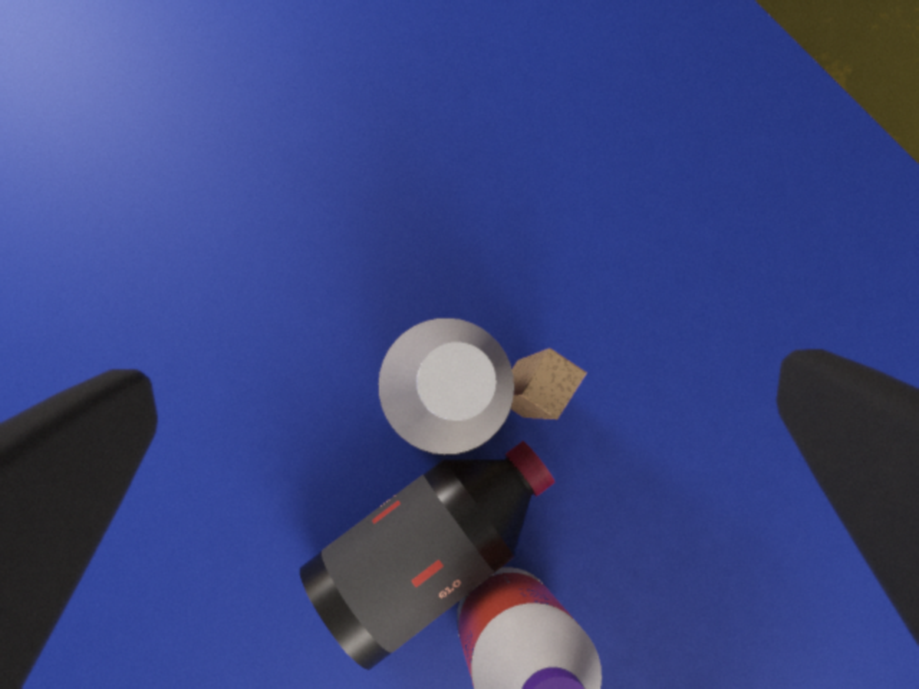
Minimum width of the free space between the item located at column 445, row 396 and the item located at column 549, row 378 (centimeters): 0.7 cm
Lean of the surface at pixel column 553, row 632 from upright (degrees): 30 deg
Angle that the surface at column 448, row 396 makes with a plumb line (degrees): 90 deg
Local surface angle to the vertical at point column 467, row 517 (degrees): 82 deg
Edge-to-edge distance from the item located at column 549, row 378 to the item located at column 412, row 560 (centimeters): 1.4 cm
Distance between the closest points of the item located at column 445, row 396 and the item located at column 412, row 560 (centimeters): 0.9 cm
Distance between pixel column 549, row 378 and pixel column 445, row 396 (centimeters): 10.1 cm
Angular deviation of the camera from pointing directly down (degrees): 7 deg
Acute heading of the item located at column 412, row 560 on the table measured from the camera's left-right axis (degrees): 37 deg
